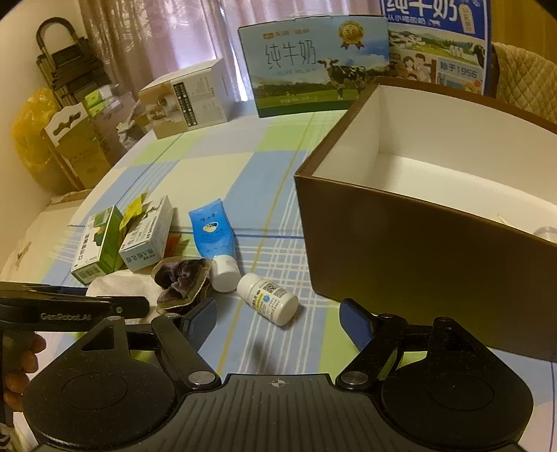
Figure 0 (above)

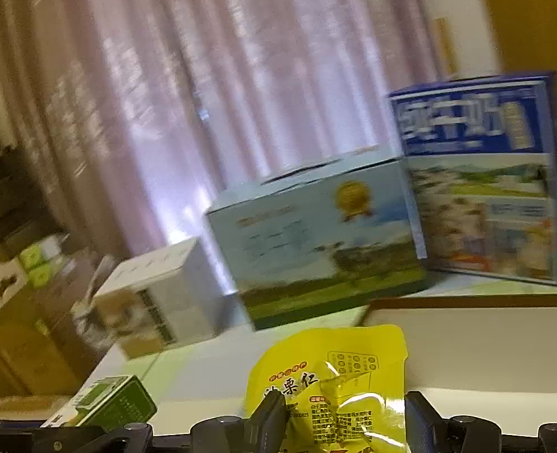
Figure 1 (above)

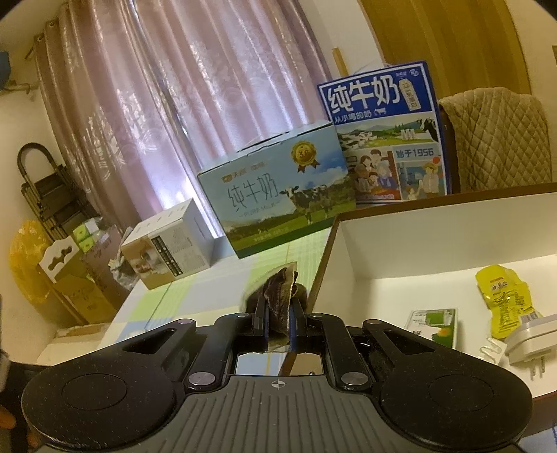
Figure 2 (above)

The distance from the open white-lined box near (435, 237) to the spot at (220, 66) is 1.389 m.
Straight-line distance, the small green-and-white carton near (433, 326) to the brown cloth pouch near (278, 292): 0.194 m.
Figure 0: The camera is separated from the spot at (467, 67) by 0.302 m.
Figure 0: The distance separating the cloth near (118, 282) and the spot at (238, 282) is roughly 0.119 m.
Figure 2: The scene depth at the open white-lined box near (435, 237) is 0.292 m.
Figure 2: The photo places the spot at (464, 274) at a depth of 0.295 m.
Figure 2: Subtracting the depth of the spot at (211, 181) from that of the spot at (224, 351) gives -0.410 m.
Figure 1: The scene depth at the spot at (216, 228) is 0.589 m.
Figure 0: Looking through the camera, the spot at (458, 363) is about 0.055 m away.
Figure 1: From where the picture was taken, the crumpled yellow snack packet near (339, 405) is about 0.142 m away.
